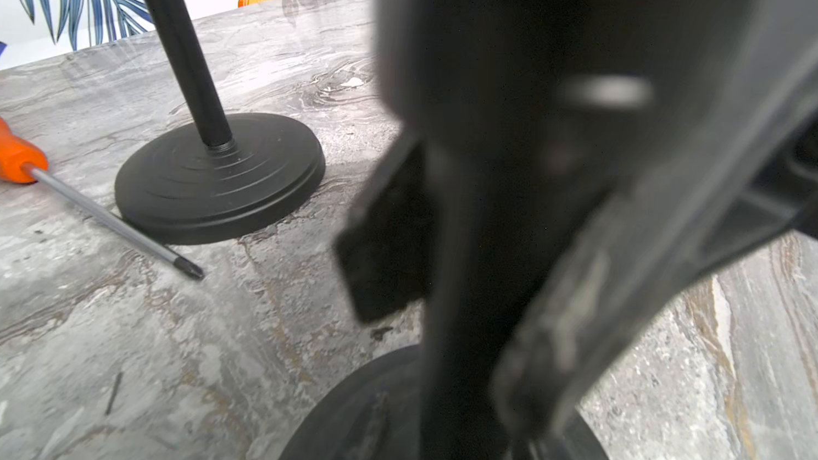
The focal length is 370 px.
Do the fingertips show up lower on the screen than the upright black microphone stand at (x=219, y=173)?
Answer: Yes.
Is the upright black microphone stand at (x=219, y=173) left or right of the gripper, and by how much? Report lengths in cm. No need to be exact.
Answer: Should be 13 cm left.
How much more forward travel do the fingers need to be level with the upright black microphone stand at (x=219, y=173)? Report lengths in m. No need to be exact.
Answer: Looks like 0.13 m.
